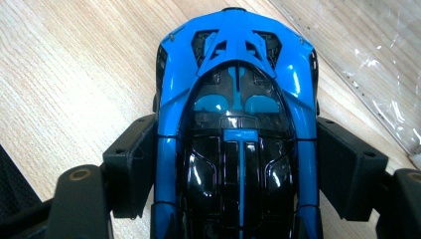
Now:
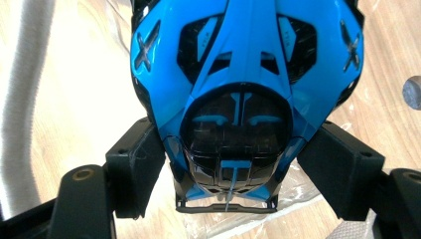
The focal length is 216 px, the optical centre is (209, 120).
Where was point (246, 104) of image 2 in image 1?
moved
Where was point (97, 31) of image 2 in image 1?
out of view
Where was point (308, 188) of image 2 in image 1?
out of view
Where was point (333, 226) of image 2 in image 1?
out of view
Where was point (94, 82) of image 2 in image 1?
out of view
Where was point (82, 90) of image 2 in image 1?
out of view
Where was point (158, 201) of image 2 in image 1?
hidden
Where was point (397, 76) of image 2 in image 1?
out of view
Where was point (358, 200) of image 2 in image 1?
on the gripper
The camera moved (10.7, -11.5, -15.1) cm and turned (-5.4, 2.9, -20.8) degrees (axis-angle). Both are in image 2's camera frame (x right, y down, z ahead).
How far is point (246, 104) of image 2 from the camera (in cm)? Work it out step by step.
Same point in image 1: it moved, so can't triangulate
Depth ≈ 6.9 cm
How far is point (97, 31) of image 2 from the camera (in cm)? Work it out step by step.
Same point in image 1: out of view, so can't triangulate
Depth ≈ 26.7 cm
